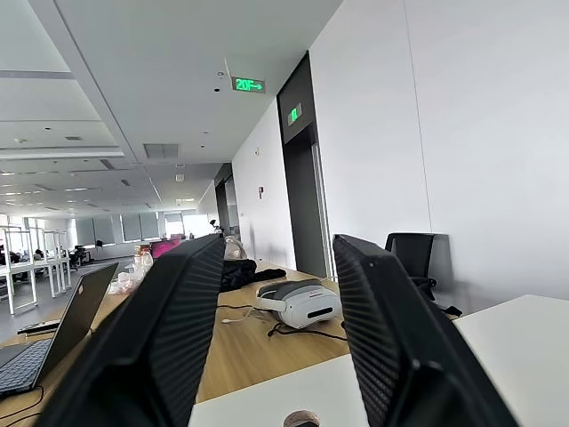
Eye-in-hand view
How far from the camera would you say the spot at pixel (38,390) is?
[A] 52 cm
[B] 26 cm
[A] 52 cm
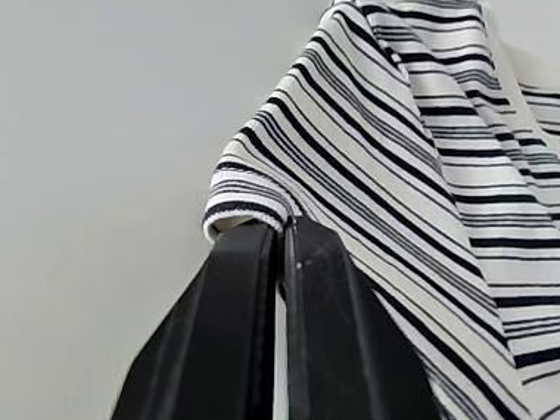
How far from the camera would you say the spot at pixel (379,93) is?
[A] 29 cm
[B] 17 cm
[B] 17 cm
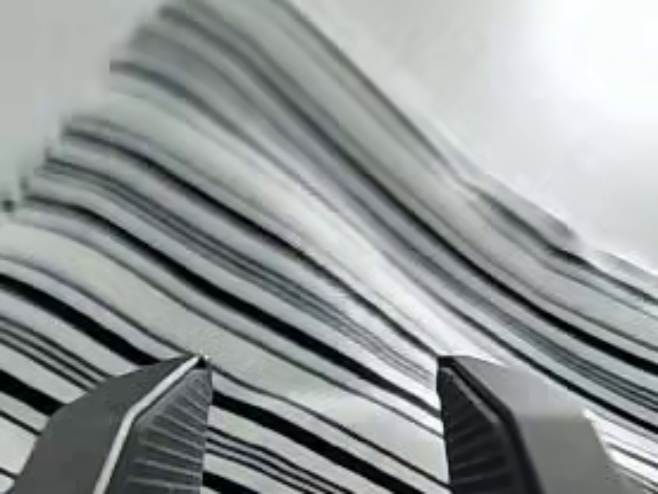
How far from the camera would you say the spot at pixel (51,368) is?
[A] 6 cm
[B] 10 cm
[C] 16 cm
[C] 16 cm
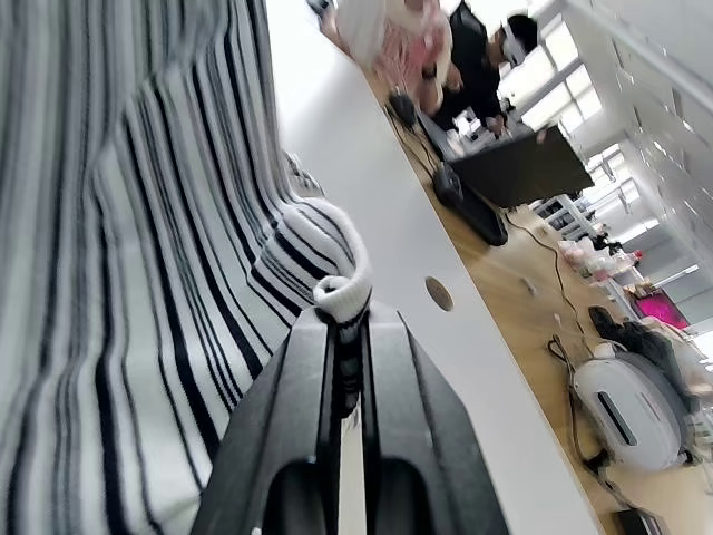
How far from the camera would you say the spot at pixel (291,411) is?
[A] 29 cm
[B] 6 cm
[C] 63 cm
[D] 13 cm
[B] 6 cm
